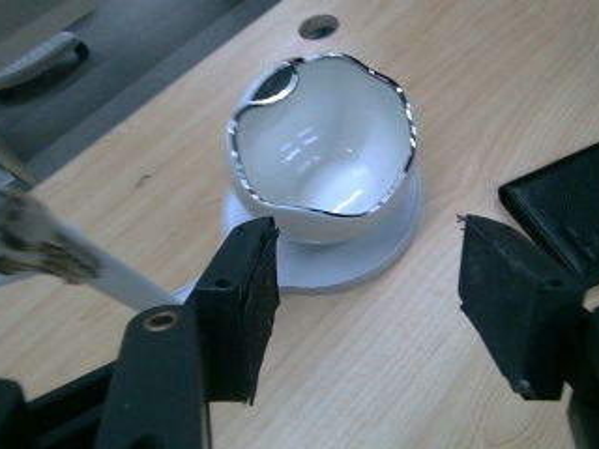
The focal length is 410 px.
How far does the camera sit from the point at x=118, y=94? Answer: 150.4 cm.
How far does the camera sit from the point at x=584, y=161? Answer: 29.4 cm.
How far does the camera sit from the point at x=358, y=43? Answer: 45.0 cm.
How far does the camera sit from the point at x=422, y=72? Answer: 40.4 cm.
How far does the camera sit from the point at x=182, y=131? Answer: 44.3 cm.
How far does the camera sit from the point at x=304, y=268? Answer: 31.1 cm.
